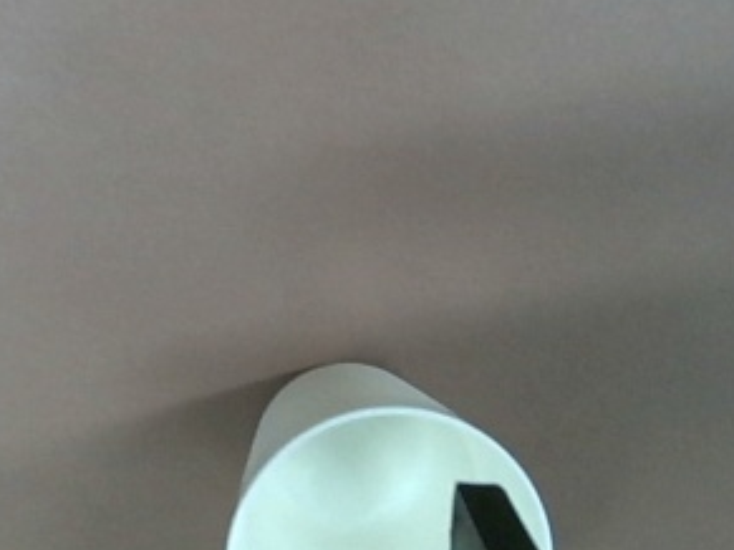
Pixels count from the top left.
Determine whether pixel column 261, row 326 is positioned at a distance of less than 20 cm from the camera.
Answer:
No.
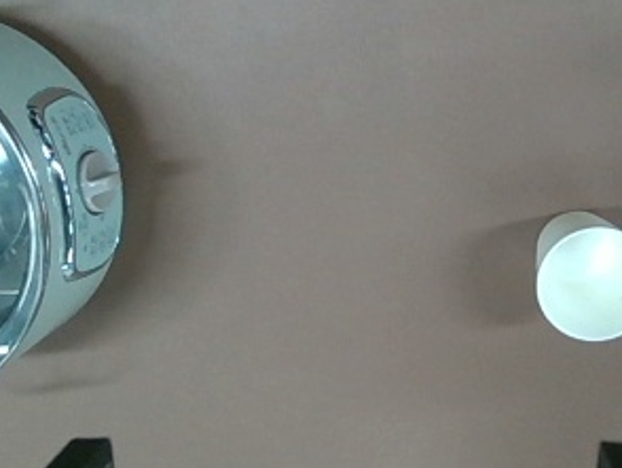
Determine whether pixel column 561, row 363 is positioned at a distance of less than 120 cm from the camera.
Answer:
Yes.
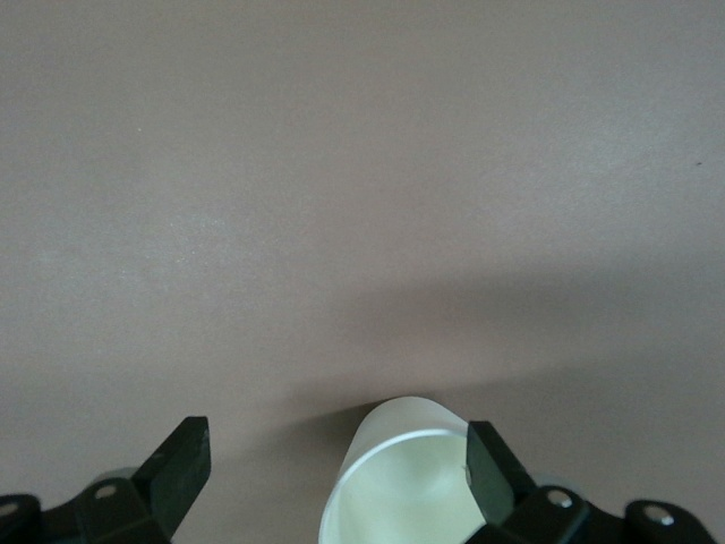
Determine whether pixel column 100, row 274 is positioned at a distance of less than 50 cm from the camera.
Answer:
Yes.
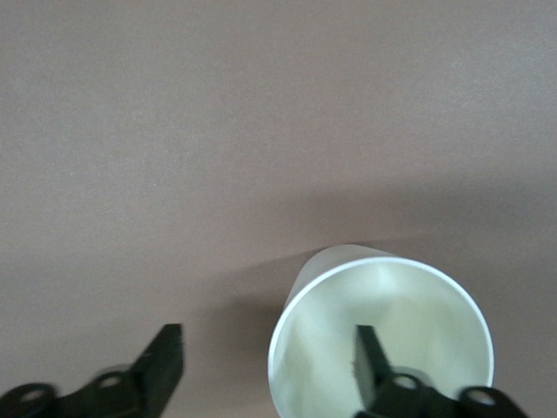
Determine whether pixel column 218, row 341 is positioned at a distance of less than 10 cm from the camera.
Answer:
No.
